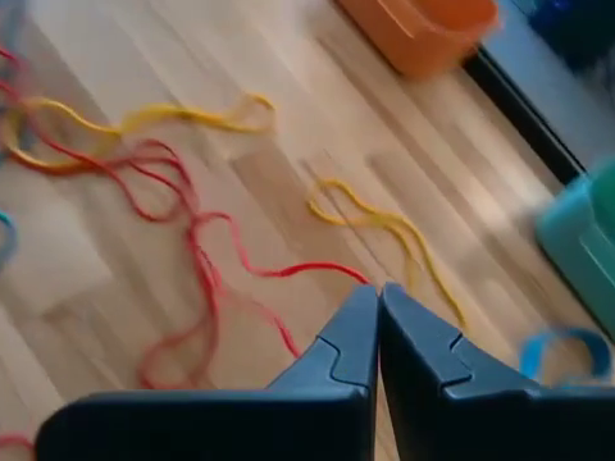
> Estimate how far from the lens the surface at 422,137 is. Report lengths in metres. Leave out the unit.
0.335
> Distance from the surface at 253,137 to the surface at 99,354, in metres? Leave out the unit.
0.155
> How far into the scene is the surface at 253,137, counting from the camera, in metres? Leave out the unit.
0.279
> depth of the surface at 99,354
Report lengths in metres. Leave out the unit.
0.198
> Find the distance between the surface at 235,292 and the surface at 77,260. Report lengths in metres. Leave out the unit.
0.078
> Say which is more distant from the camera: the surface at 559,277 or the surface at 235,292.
surface at 559,277
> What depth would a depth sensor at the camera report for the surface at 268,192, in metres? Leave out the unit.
0.265
